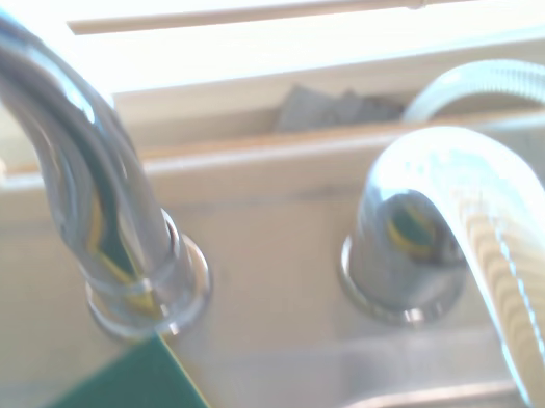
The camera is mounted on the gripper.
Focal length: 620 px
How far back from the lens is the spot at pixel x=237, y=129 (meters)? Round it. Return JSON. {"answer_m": 0.42}
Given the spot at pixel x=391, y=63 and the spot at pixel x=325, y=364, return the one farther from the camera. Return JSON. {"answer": "spot at pixel x=391, y=63"}
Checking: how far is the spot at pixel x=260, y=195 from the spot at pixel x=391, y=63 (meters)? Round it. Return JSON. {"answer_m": 0.17}
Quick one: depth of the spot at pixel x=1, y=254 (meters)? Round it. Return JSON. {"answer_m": 0.27}
